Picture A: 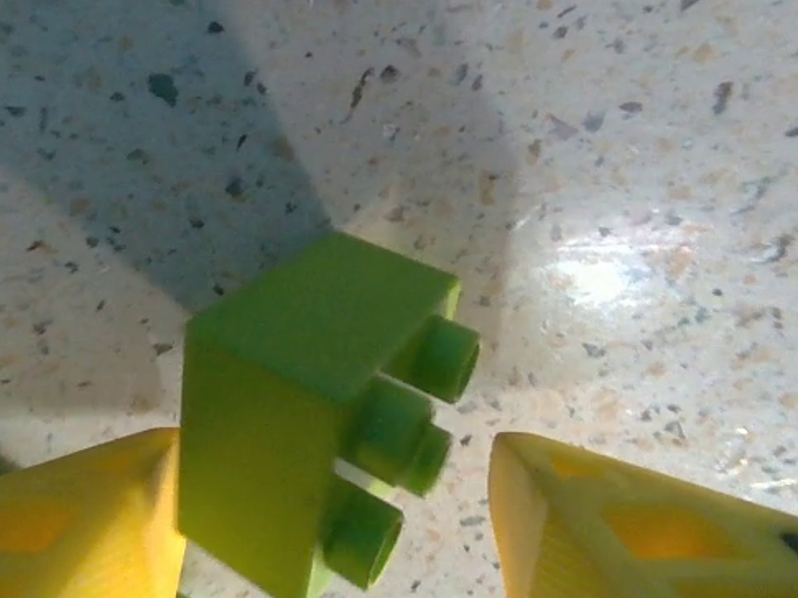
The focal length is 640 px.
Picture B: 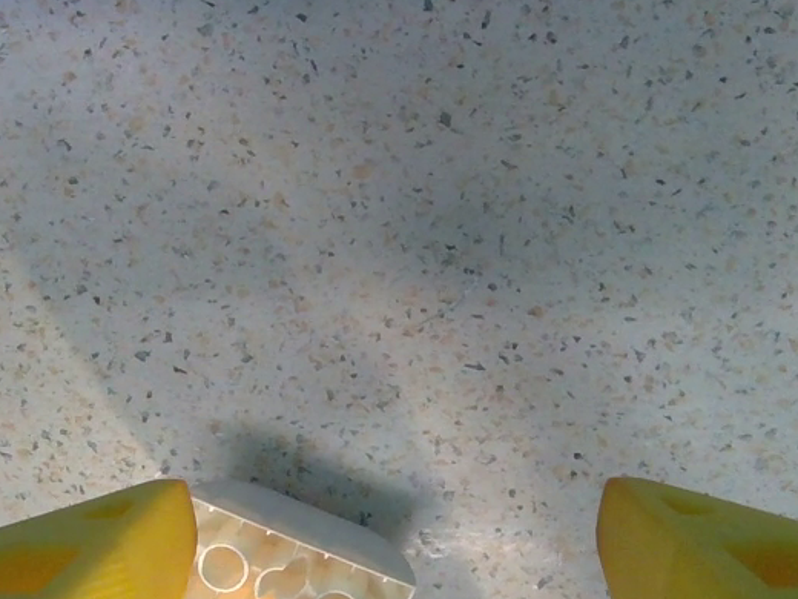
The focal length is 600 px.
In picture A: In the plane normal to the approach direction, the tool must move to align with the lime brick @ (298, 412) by 0.2 in to the left and 0.9 in up.
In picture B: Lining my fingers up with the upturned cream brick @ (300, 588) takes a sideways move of 0.9 in to the left.
